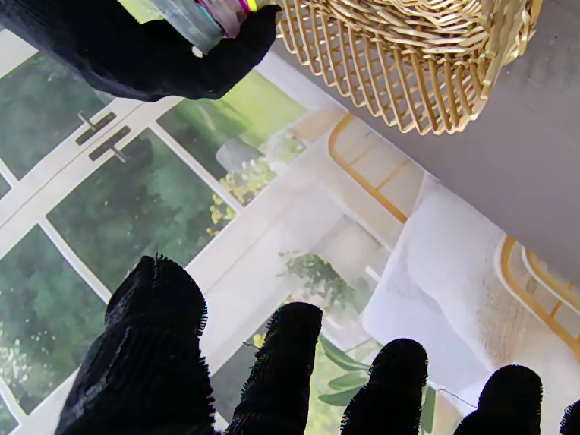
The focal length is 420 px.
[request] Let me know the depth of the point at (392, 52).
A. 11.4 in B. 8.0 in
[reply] A. 11.4 in
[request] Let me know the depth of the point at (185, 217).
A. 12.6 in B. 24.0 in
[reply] B. 24.0 in
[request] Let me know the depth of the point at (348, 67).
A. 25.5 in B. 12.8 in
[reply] B. 12.8 in
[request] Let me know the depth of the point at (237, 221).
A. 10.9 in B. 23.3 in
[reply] B. 23.3 in
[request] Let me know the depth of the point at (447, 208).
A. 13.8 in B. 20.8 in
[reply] B. 20.8 in
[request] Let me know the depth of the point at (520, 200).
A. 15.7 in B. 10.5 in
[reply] A. 15.7 in
